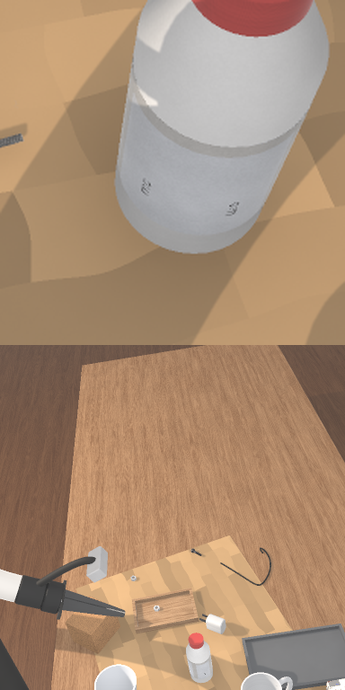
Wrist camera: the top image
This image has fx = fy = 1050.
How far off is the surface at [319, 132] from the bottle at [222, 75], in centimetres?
I'd say 11.4cm.
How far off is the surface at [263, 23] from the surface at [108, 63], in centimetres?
I'd say 13.0cm.
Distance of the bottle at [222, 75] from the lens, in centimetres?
That's 24.9cm.
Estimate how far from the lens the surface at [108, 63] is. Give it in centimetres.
35.9cm.
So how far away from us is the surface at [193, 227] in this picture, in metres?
Estimated at 0.313m.
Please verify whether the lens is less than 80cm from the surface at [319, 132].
yes
